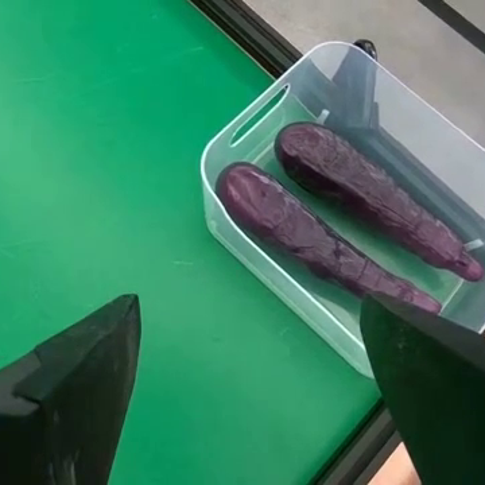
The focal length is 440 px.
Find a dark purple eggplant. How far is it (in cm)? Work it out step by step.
Position in the image: (325, 163)
Opposite edges: (279, 132), (481, 278)
Size in pixels = √((481 - 279)² + (278 - 132)²) = 249 px
Physical size ≈ 16.8 cm
Depth = focal length · physical size / size in pixels = 440 · 16.8 / 249 = 29.7 cm
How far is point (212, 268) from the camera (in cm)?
31.1
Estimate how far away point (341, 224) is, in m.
0.317
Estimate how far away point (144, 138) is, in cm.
33.4
